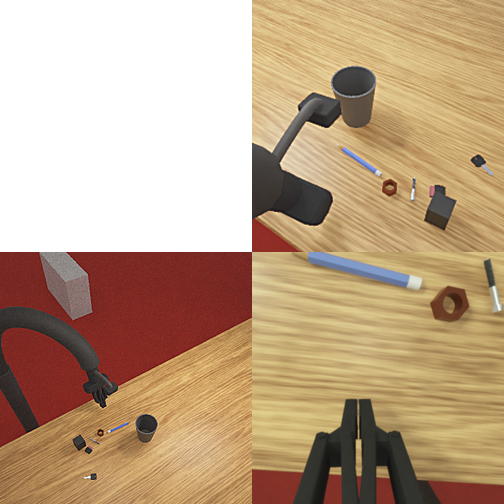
> Is the bolt located at x=492, y=287 less than 30 centimeters from the camera?
1: Yes
2: No
1: Yes
> Of point x=467, y=438 and the pencil located at x=362, y=269, which has the smaller depth?
1: point x=467, y=438
2: the pencil located at x=362, y=269
2: the pencil located at x=362, y=269
> Say how far the bolt located at x=492, y=287 is from the pencil located at x=362, y=269.
1: 7.1 centimeters
2: 18.2 centimeters
3: 29.0 centimeters
4: 11.4 centimeters
4: 11.4 centimeters
> Quick one: depth of the nut located at x=457, y=300?
1: 10.6 centimeters
2: 19.2 centimeters
2: 19.2 centimeters
